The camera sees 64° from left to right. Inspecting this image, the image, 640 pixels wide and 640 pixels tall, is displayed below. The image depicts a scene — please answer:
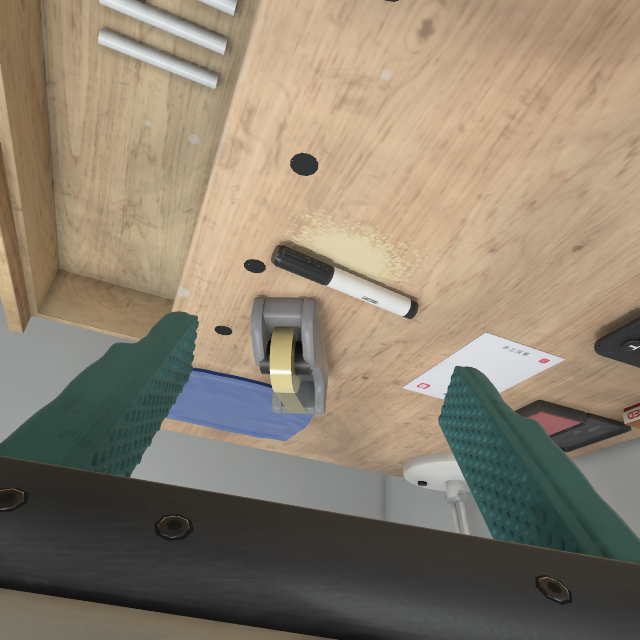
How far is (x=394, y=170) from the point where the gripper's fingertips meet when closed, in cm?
19.2

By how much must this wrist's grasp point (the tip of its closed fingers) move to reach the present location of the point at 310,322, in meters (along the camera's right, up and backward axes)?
(-0.009, 0.016, -0.261)

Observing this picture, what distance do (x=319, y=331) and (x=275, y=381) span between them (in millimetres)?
66

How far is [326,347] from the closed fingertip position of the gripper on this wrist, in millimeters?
353

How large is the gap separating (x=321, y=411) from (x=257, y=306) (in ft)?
0.496

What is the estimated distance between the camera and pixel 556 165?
12.47 inches

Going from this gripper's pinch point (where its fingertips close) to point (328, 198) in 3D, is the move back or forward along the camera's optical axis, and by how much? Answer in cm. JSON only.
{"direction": "forward", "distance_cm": 17.1}

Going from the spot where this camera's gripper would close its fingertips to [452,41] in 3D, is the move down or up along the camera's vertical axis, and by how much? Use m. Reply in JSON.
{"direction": "up", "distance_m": 0.159}

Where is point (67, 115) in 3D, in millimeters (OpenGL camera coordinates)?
(-251, 204, -507)

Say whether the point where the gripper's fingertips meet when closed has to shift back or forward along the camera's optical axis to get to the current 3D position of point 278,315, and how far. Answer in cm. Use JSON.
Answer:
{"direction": "forward", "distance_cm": 26.8}

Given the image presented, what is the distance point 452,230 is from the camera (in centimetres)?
37.3

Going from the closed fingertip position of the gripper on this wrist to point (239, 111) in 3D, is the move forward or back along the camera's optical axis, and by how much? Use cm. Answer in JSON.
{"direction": "forward", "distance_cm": 11.8}

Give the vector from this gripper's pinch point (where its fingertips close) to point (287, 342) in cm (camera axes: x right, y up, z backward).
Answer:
(-3.0, -0.2, -26.5)

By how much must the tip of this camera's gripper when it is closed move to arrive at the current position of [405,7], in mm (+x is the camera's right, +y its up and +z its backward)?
(40, 169, -61)

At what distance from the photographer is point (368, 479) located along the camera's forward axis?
4.214ft

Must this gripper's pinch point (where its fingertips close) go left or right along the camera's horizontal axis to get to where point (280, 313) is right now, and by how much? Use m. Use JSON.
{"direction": "left", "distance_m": 0.036}

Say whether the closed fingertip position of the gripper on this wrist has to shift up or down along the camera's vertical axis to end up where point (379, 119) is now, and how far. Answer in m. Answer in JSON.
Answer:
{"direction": "up", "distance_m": 0.136}

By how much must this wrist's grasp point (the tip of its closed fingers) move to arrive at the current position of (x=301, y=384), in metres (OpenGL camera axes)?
(-0.021, -0.052, -0.373)

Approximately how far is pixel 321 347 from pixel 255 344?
0.075 m

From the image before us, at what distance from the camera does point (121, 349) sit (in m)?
0.137
